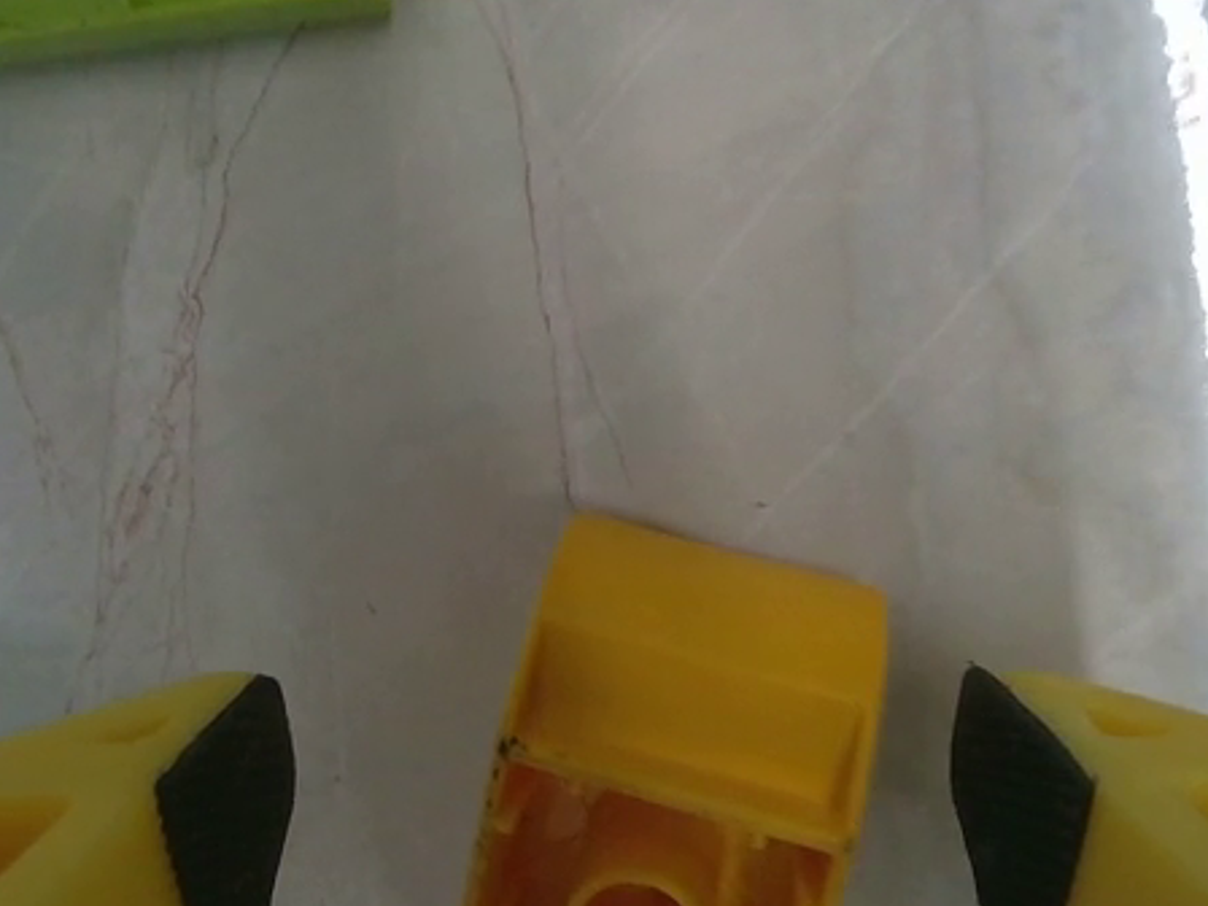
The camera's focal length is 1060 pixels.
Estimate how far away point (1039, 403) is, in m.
0.10
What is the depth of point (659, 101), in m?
0.11
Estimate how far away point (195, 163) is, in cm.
11.5
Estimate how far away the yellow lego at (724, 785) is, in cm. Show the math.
True size ≈ 3.1 cm
Endpoints: (501, 737), (862, 816)
Size in pixels = √((862 - 501)² + (816 - 737)²) = 370 px
Depth = focal length × true size / size in pixels = 1060 × 3.1 / 370 = 8.9 cm
